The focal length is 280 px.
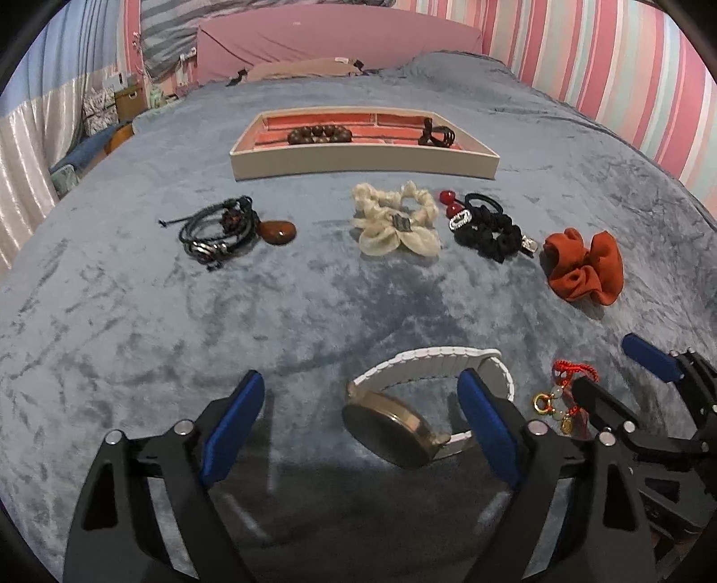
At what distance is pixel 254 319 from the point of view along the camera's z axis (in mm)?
157

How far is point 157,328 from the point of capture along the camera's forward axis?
0.145 m

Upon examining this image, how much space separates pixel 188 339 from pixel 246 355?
4.2cm

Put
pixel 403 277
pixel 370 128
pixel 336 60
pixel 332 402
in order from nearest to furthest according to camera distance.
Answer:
pixel 332 402 < pixel 403 277 < pixel 370 128 < pixel 336 60

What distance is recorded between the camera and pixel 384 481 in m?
0.104

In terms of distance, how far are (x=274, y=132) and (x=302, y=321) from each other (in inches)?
15.69

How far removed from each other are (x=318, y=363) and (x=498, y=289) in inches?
5.24

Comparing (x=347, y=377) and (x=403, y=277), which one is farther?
(x=403, y=277)

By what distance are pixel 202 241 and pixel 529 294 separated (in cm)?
25.1

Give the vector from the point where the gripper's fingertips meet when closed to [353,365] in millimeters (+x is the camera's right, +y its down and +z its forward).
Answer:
(-3, 3, 11)

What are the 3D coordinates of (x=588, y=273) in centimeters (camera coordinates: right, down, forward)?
(18.7, -1.7, 16.8)

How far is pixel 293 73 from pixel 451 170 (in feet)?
4.728

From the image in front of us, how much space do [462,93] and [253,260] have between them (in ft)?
3.738

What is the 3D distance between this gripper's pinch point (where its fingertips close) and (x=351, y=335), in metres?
0.025

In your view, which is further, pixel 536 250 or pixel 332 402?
pixel 536 250

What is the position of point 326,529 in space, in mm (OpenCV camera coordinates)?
(-15, 102, 87)

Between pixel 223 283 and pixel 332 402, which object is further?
pixel 223 283

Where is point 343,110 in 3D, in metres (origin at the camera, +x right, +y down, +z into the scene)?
(-0.030, -0.335, 0.424)

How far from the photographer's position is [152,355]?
0.132 m

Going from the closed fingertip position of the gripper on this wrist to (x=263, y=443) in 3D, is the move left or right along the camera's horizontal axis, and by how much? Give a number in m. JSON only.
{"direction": "left", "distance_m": 0.046}

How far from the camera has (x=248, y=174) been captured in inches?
10.59

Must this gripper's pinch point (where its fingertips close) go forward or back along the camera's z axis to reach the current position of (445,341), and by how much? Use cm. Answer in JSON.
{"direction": "forward", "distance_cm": 2.1}

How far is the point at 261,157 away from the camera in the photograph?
0.257m

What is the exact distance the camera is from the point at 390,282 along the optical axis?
17.6cm

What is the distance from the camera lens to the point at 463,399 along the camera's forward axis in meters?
0.105

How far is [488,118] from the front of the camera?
629mm

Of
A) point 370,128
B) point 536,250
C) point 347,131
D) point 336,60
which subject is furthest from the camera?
point 336,60
